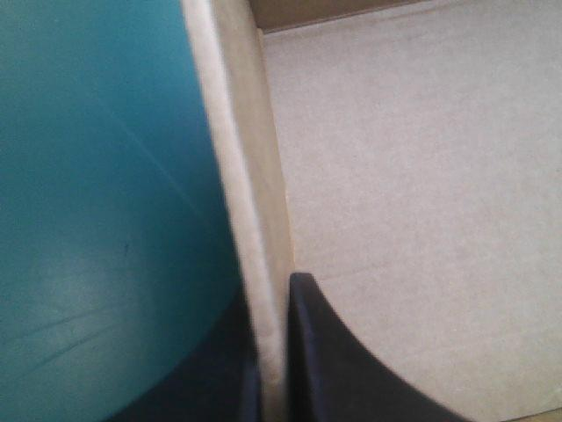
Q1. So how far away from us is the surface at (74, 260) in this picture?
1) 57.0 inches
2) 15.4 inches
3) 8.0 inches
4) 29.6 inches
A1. 3)

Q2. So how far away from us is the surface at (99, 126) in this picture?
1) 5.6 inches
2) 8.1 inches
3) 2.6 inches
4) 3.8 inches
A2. 2)

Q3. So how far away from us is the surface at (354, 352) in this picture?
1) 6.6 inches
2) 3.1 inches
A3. 2)

